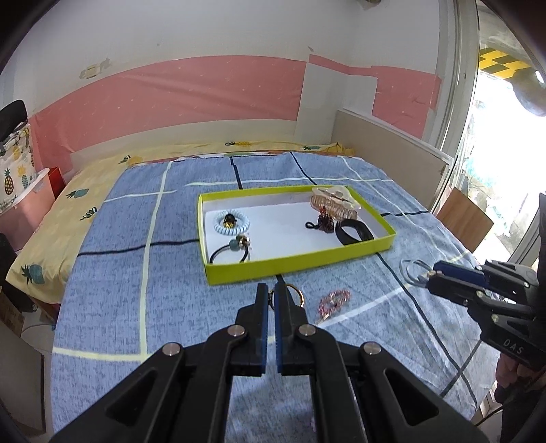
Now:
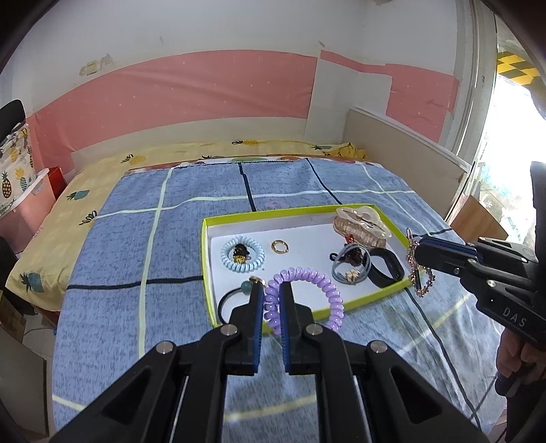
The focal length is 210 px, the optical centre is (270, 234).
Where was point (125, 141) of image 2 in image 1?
[122, 142]
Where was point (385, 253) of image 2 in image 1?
[356, 224]
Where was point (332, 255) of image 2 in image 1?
[307, 223]
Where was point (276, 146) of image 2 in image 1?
[267, 146]
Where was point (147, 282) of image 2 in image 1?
[151, 244]
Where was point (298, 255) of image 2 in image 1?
[278, 224]
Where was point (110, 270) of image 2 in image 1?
[118, 239]
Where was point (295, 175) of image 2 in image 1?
[280, 165]
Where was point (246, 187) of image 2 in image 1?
[236, 175]
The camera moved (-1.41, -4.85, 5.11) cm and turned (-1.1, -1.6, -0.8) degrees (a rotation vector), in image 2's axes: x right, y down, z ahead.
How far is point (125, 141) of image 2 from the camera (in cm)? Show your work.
Match in image 1: (122, 142)
Lens distortion: too large to triangulate
Depth by eye ≈ 103.5 cm
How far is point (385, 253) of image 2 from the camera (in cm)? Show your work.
Match in image 1: (356, 224)
Lens distortion: too large to triangulate
Depth by eye ≈ 26.6 cm
